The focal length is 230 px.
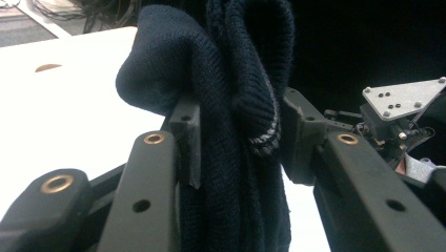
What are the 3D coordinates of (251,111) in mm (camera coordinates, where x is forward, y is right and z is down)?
(84, 10, -6)

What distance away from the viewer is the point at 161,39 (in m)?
0.085

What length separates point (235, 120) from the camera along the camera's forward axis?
8.8cm

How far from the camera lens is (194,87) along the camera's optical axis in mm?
88

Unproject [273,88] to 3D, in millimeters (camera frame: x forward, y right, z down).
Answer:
(92, 20, -15)

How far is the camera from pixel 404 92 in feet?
0.787

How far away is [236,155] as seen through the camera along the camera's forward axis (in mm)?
86

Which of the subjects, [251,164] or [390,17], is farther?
[390,17]

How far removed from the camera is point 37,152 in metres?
0.245

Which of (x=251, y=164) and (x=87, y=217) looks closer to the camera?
(x=87, y=217)

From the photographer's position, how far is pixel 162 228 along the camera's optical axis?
0.048m

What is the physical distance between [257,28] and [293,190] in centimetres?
29.8

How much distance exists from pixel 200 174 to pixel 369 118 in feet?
0.801

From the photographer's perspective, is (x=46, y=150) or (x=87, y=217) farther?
(x=46, y=150)

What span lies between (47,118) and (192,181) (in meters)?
0.283

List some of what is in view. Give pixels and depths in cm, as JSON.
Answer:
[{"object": "garment", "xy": [236, 105], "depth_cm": 8.6}]

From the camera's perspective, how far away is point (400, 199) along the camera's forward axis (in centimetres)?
5.4

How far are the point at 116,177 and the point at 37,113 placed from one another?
0.284 m
